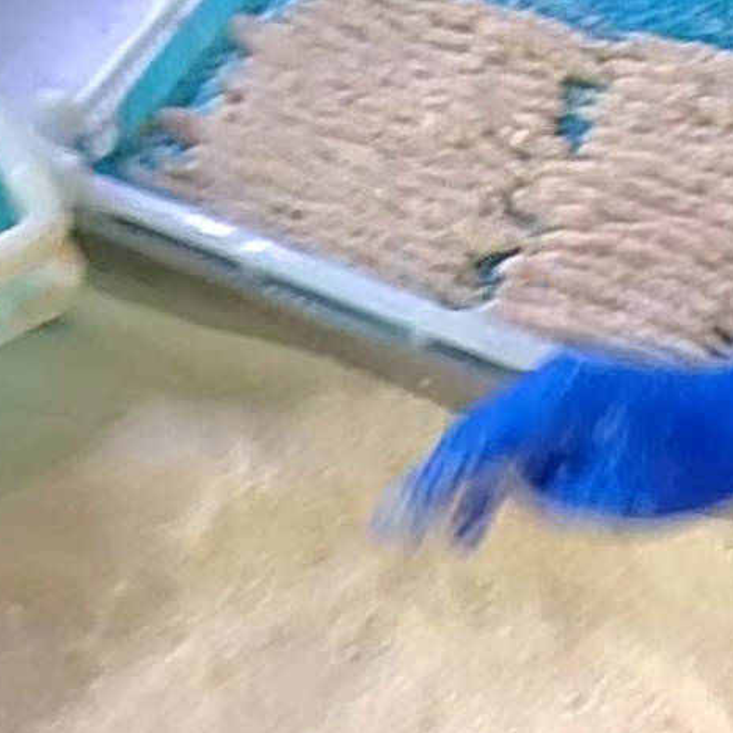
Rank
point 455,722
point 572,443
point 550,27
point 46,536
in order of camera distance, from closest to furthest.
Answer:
point 572,443 < point 455,722 < point 46,536 < point 550,27

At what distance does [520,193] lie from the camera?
606 millimetres

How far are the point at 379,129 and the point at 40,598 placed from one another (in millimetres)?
315

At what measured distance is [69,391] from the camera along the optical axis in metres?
0.633

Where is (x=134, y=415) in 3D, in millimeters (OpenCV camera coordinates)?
(-124, 27, 610)

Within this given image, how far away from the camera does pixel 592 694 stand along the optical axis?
1.678 ft

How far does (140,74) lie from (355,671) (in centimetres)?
36.9

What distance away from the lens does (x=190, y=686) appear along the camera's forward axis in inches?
21.42

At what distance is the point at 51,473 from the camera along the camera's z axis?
0.592 metres

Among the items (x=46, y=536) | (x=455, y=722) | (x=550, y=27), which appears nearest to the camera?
(x=455, y=722)

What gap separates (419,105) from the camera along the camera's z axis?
644 millimetres

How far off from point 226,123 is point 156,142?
1.70 inches

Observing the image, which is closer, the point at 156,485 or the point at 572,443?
the point at 572,443

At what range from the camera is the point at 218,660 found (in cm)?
55.2

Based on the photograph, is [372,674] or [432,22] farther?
[432,22]

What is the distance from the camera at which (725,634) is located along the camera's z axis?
503 mm

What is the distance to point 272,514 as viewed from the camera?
22.31 inches

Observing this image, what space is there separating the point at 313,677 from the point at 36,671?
13.1 cm

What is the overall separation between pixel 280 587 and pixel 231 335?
152 mm

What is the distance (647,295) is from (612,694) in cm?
20.5

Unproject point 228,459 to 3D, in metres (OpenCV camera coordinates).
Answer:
(-0.070, 0.048, 0.571)

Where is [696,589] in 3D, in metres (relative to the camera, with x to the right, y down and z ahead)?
(0.164, 0.111, 0.517)

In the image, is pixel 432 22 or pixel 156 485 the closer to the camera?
pixel 156 485
